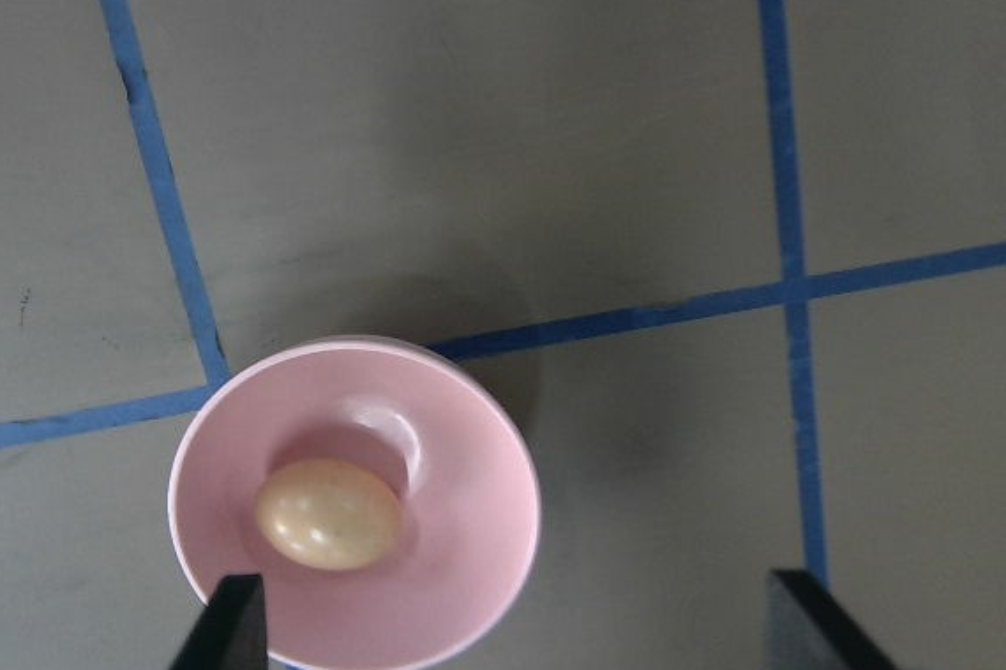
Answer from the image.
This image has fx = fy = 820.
the way the egg has to move sideways to be horizontally centred in the shot: right.
The vertical direction in the picture that takes the egg to the bowl at x=380, y=404 is up.
